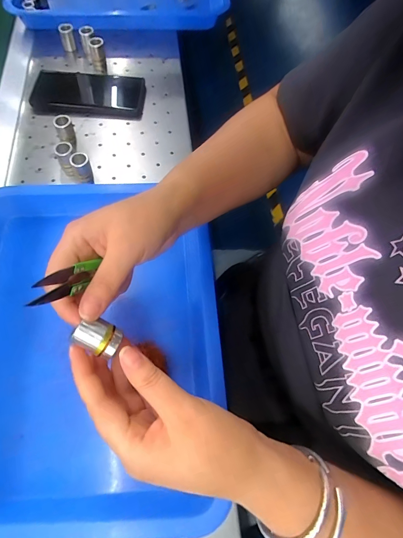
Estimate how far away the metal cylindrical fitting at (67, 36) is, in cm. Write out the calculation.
Edge pixels: (64, 23), (69, 53)
True size ~ 5.0 cm
Size in the image = sqrt((69 - 64)**2 + (53 - 23)**2) = 30 px
Focal length ~ 310 px
Distance from the camera = focal length * true size / size in the image = 310 * 5.0 / 30 = 51.7 cm
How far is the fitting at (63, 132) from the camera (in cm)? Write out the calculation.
Edge pixels: (63, 114), (73, 148)
True size ~ 4.8 cm
Size in the image = sqrt((73 - 63)**2 + (148 - 114)**2) = 35 px
Distance from the camera = focal length * true size / size in the image = 310 * 4.8 / 35 = 42.5 cm
